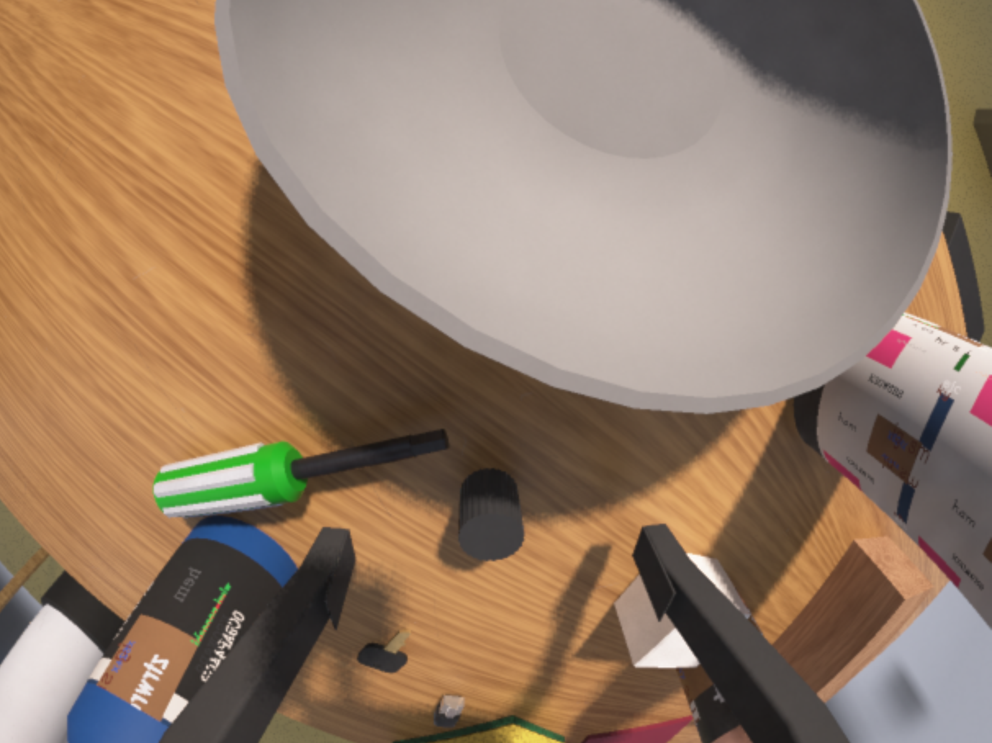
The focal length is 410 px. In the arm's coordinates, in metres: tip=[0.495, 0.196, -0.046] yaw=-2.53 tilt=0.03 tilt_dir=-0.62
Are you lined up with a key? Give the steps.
Key: pixel (385, 653)
Where the gripper would land: (498, 544)
Error right in the picture ~ -0.049 m
Error up in the picture ~ -0.098 m
Picture right, in the arm's axes = (cos(yaw), sin(yaw)) = (cos(-2.53), sin(-2.53)) = (-0.819, -0.574)
Picture up, in the arm's axes = (-sin(yaw), cos(yaw)) = (0.574, -0.819)
Move = error right * picture right + error up * picture up = -0.049 * (-0.819, -0.574) + (-0.098) * (0.574, -0.819) = (-0.016, 0.108) m
Goal = tip + move = (0.495, 0.196) + (-0.016, 0.108) = (0.479, 0.304) m
Length of the move = sqrt((-0.016)**2 + 0.108**2) = 0.109 m
Lined up (within 0.02 m)? 0.109 >= 0.02, so no
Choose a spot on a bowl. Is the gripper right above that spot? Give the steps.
Bowl: pixel (614, 175)
Where the gripper would land: (498, 544)
Error right in the picture ~ 0.028 m
Error up in the picture ~ 0.105 m
Picture right, in the arm's axes = (cos(yaw), sin(yaw)) = (cos(-2.53), sin(-2.53)) = (-0.819, -0.574)
Picture up, in the arm's axes = (-sin(yaw), cos(yaw)) = (0.574, -0.819)
Move = error right * picture right + error up * picture up = 0.028 * (-0.819, -0.574) + 0.105 * (0.574, -0.819) = (0.037, -0.102) m
Goal = tip + move = (0.495, 0.196) + (0.037, -0.102) = (0.532, 0.094) m
Length of the move = sqrt(0.037**2 + (-0.102)**2) = 0.109 m
Lined up (within 0.02 m)? 0.109 >= 0.02, so no
